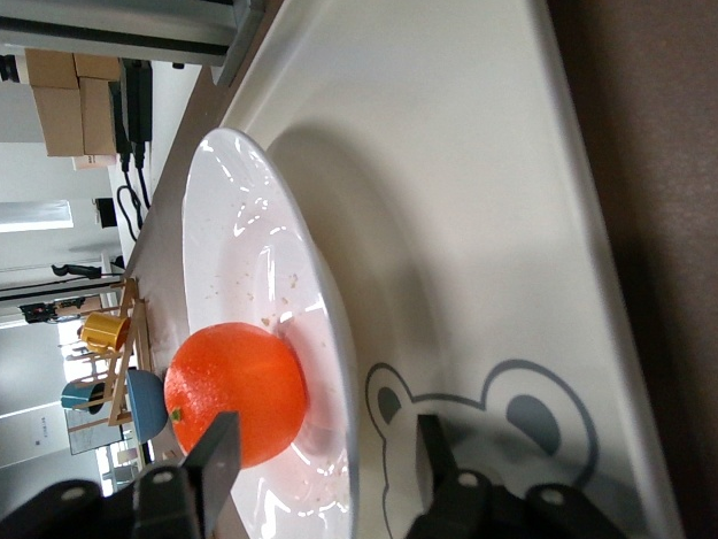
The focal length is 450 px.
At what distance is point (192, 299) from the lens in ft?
1.054

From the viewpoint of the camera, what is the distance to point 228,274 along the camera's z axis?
292 millimetres

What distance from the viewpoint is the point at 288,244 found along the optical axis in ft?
0.736

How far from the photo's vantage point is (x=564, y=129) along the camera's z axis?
0.099 meters

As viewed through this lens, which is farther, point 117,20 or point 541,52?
point 117,20

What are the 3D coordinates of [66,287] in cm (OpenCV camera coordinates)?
(-77.3, 4.9, 116.4)

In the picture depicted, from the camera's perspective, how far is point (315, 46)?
0.626 feet

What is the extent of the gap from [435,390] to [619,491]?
0.062 meters

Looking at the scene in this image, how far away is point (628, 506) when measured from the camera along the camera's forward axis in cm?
9.9

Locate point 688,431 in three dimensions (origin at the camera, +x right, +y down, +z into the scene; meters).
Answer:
(0.067, 0.033, 0.089)

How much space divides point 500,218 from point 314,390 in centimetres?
14.5

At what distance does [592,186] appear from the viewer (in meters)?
0.097

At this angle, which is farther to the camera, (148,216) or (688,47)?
(148,216)

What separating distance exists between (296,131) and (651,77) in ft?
0.519

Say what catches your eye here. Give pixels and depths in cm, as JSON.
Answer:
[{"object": "plate", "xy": [241, 224], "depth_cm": 25.9}, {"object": "tray", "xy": [448, 168], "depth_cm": 13.4}]

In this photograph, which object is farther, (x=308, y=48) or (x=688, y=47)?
(x=308, y=48)

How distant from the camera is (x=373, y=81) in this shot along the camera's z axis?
15.9cm

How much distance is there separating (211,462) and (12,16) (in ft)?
0.740
